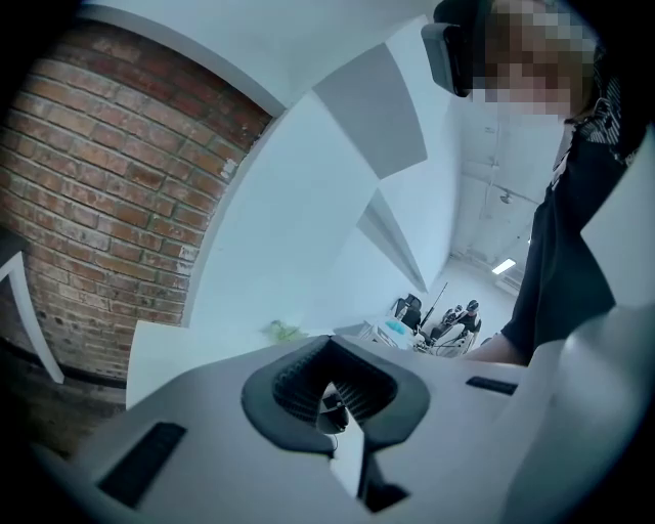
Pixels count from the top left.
nearest to cam (the surface at 372,315|the surface at 342,316) - the surface at 342,316
the surface at 463,191 z-depth - 65 inches
the surface at 353,325 range from camera - 50 inches
the surface at 342,316 ↔ the surface at 202,243 distance - 38 inches
the surface at 221,182 range from camera - 13 inches
the surface at 372,315 → the surface at 347,308 length - 21 inches
